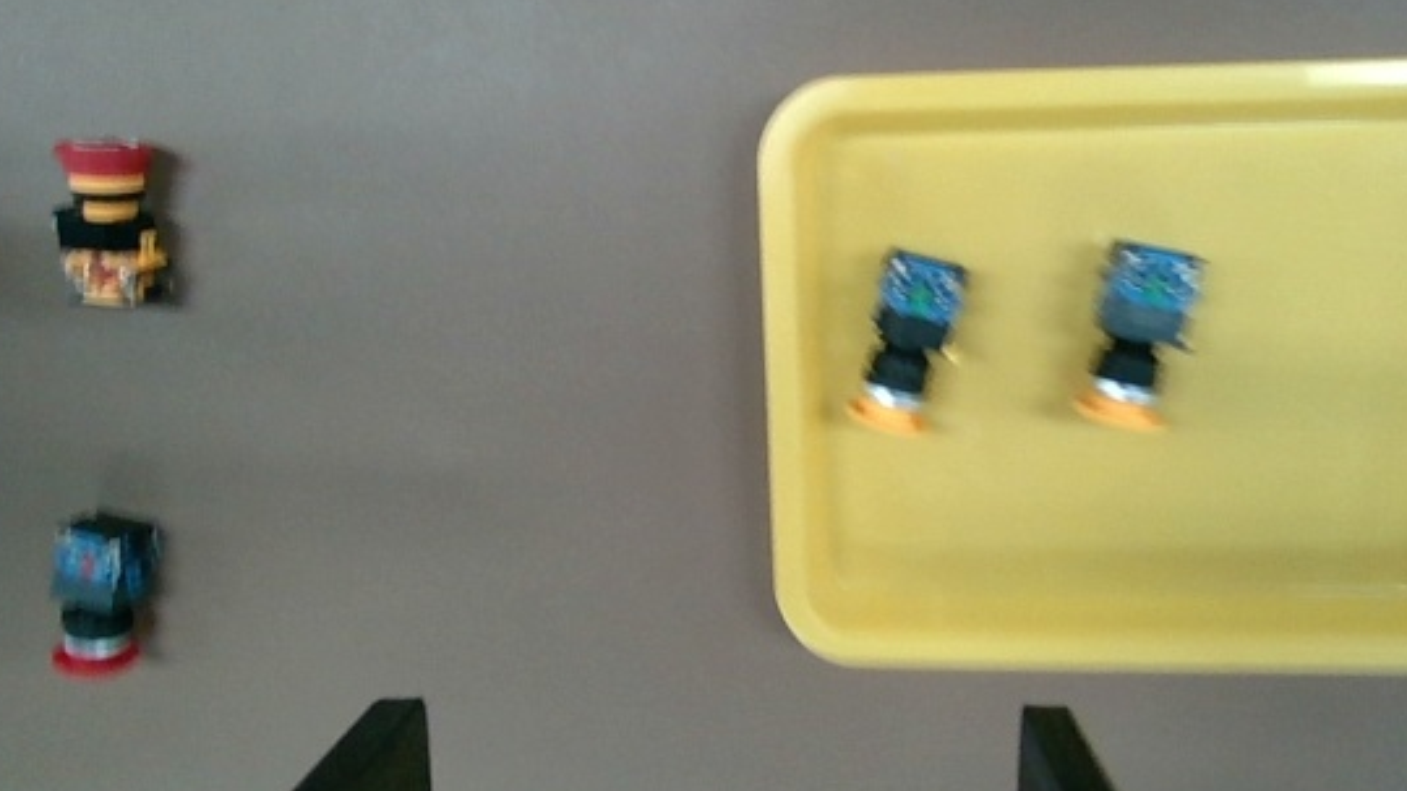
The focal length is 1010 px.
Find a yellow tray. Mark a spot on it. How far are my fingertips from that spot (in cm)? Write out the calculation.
Where the fingertips would meet: at (736, 732), depth ≈ 16.4 cm
Yellow tray: at (1343, 492), depth ≈ 46.3 cm
Ahead = object depth − fingertip depth = 46.3 − 16.4 = 29.9 cm
Right of the fingertips ≈ 26.0 cm
Down from the fingertips ≈ -0.1 cm
Straight-line distance = √(ahead² + right² + down²) = √(29.9² + 26.0² + (-0.1)²) = 39.6 cm
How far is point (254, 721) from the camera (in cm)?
54.5
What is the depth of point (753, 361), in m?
0.48
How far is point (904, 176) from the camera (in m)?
0.45
